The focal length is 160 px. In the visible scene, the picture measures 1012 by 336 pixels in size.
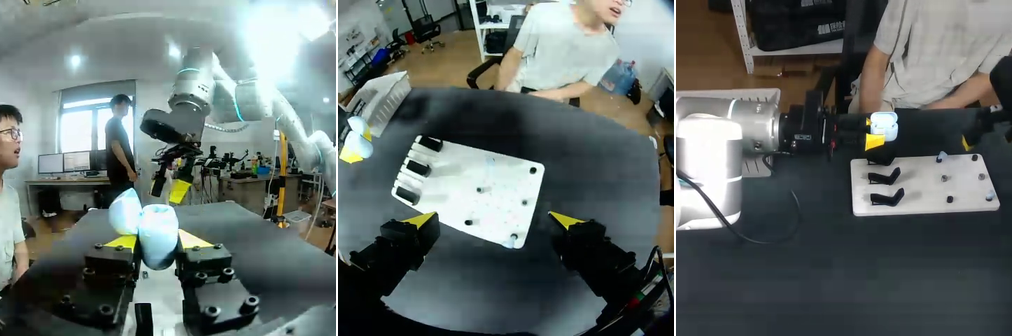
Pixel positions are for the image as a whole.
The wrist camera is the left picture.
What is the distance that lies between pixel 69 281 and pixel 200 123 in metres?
0.40

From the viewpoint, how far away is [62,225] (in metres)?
1.93

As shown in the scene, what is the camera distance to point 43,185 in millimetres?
2192

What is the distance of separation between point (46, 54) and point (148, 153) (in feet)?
7.87

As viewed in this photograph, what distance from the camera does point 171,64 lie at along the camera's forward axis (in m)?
2.26

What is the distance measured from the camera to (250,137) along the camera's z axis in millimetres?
2833

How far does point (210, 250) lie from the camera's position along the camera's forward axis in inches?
3.20

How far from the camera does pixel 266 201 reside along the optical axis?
4.941ft

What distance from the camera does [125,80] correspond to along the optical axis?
2648 mm

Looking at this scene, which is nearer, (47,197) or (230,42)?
(230,42)

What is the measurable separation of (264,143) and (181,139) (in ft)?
10.68

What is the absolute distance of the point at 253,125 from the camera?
2828 mm

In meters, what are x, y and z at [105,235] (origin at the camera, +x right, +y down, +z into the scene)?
(-0.185, 0.202, 0.429)

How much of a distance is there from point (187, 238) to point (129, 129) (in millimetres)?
2792

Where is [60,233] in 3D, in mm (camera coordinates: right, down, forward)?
(-1451, 892, 1724)

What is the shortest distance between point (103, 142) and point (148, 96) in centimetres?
115.7

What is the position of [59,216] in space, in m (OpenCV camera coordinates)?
(-1.823, 0.833, 2.214)

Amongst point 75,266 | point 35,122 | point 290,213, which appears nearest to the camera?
point 75,266

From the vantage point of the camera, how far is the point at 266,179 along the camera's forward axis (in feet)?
4.99

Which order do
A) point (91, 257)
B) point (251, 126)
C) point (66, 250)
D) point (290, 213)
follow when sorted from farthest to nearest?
point (251, 126) → point (290, 213) → point (66, 250) → point (91, 257)

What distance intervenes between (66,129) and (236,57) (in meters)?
3.29

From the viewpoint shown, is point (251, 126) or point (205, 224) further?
point (251, 126)

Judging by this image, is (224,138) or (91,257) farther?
(224,138)
